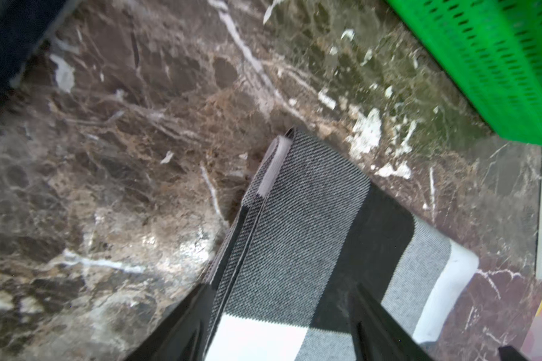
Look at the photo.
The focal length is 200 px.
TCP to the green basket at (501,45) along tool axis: 10.9 centimeters
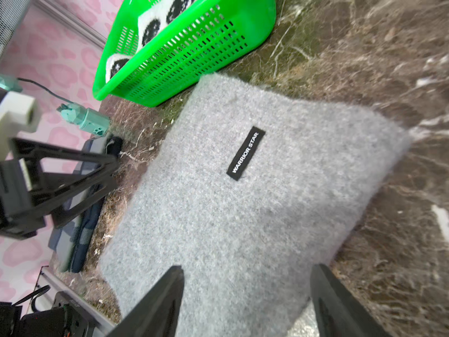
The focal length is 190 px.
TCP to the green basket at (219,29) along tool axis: 21.0 centimeters
